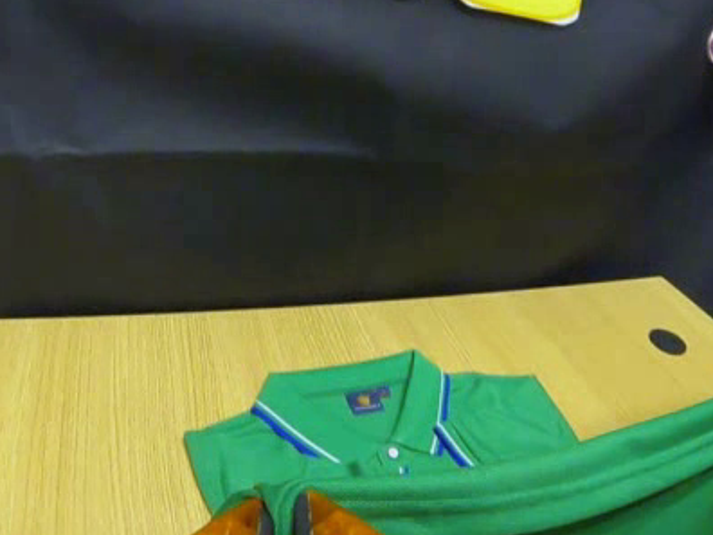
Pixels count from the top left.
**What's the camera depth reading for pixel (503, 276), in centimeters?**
65.2

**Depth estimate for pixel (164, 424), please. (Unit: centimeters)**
40.1

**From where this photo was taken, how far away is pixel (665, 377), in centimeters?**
54.8

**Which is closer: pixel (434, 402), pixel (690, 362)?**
pixel (434, 402)

